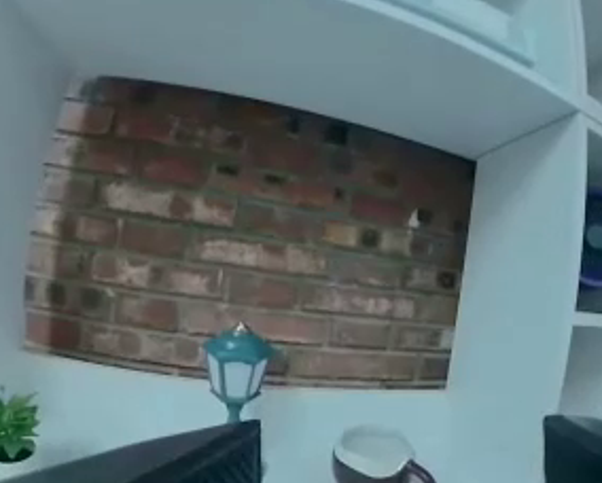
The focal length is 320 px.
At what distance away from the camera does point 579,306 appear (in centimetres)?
34.2

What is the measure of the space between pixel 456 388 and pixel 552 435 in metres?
0.47

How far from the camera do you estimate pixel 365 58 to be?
0.34 meters

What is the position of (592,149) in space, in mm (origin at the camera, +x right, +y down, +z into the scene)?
(382, -138, 310)

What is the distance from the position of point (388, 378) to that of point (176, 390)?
36.9 cm

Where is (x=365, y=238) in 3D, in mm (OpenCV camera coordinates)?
(115, -6, 580)

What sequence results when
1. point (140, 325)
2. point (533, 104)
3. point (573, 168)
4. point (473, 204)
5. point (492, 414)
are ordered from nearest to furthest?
point (573, 168) → point (533, 104) → point (492, 414) → point (473, 204) → point (140, 325)

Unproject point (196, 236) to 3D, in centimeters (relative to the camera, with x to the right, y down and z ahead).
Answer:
(-17.6, -0.9, 56.1)

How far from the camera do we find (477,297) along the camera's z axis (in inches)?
17.23

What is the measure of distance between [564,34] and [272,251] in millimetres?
555

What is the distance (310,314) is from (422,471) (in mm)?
326

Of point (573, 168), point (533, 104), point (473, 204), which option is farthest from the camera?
point (473, 204)

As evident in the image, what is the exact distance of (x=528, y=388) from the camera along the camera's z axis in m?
0.29

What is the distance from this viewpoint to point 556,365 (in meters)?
0.26

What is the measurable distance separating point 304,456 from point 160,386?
232 millimetres

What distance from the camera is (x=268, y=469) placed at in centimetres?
38.0

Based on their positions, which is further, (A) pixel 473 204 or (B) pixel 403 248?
(B) pixel 403 248

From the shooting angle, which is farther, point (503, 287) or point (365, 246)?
point (365, 246)

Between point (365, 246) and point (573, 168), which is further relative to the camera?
point (365, 246)

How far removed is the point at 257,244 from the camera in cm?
56.7

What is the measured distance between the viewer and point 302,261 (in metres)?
0.57

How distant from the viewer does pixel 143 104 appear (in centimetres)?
56.5

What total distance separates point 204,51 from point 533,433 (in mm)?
624
